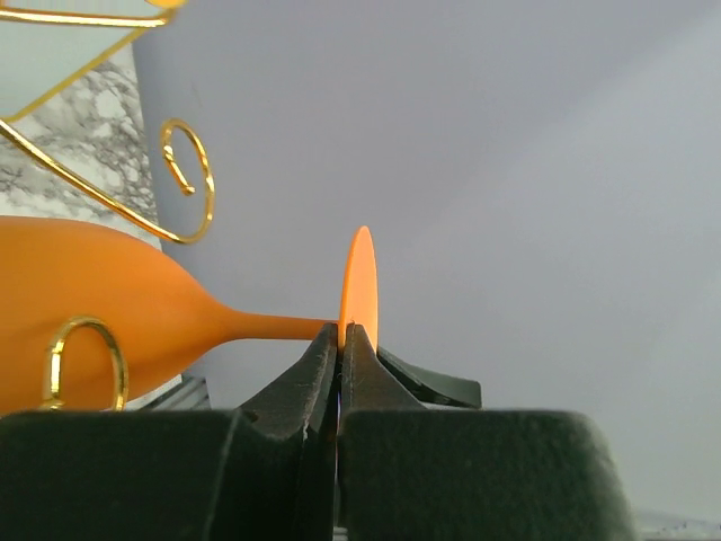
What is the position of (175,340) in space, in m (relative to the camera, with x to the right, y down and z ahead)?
(-0.065, 0.022, 0.152)

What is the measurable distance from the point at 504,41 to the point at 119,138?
564mm

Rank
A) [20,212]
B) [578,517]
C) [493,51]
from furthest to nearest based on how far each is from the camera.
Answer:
1. [493,51]
2. [20,212]
3. [578,517]

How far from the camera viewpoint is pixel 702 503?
670mm

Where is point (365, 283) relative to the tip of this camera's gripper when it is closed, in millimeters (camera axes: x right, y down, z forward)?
(7, -16, 20)

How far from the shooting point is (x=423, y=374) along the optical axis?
1.029 ft

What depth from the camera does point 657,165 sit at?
1.950 feet

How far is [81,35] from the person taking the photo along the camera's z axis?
0.42 meters

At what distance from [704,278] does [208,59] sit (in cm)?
80.3

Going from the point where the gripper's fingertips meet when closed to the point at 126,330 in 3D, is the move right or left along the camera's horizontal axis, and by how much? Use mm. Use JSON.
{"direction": "left", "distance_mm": 69}

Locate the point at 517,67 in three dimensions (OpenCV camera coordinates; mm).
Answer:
(214, -292, 611)

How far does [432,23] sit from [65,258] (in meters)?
0.64

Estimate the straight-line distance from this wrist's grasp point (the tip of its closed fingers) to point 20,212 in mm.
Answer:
498

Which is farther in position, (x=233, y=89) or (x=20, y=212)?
(x=233, y=89)

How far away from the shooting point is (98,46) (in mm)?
431

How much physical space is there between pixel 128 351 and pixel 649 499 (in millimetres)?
822

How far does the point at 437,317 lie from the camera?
69.5 centimetres

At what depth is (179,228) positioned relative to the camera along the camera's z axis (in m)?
0.74

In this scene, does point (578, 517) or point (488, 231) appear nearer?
point (578, 517)

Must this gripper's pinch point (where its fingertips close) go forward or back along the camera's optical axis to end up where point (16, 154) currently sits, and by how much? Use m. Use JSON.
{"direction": "forward", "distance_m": 0.325}

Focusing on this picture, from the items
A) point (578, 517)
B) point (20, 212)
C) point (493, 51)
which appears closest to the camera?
point (578, 517)

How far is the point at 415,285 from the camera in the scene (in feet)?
2.27

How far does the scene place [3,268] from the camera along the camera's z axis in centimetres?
12.4

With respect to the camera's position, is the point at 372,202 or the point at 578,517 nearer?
the point at 578,517

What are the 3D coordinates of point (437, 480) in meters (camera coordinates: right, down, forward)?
(0.005, 0.014, 0.031)

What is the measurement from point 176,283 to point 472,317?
0.58 metres

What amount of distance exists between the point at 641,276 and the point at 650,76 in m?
0.27
